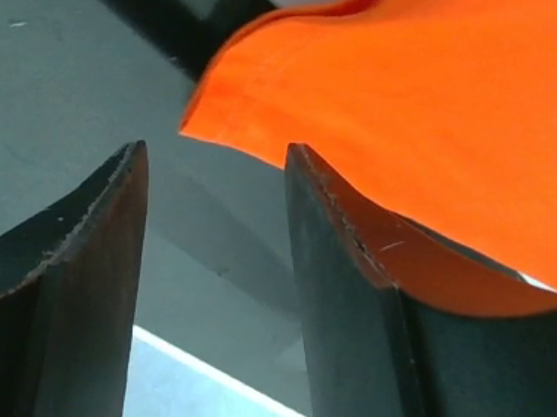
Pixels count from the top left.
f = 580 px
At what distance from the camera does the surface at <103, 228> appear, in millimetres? It's roughly 92 millimetres from the lens.
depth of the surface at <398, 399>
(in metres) The surface at <398, 399> sits about 0.07 metres away.
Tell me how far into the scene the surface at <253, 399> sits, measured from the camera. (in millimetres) 311 millimetres, roughly.
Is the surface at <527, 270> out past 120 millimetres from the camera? Yes.
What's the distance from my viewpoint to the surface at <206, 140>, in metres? Roughly 0.20 metres.
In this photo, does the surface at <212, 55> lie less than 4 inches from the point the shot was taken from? No.
